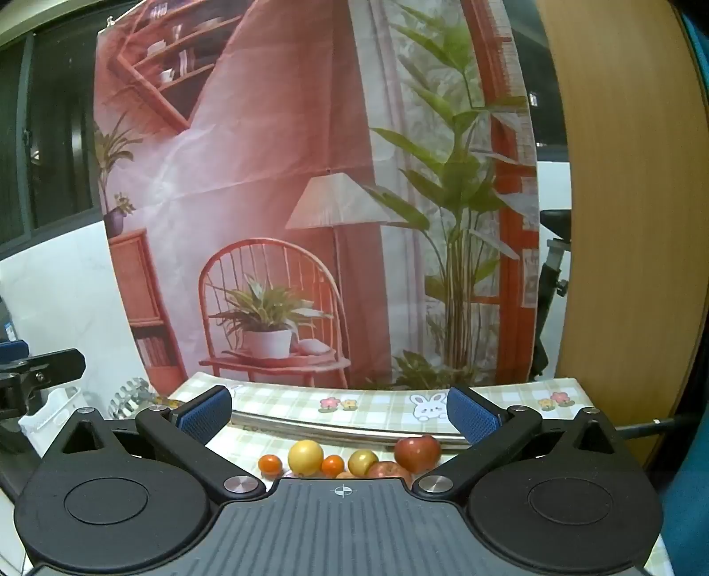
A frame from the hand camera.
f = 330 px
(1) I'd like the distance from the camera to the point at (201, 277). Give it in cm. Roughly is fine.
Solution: 87 cm.
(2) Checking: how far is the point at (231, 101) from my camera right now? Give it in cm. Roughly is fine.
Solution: 69 cm.
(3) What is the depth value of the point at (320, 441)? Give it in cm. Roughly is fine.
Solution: 55 cm.
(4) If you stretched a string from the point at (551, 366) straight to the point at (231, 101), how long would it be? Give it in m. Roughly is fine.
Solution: 1.40 m.
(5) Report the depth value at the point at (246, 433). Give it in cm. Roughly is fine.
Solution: 59 cm.
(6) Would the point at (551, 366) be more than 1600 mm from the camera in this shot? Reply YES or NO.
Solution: NO.
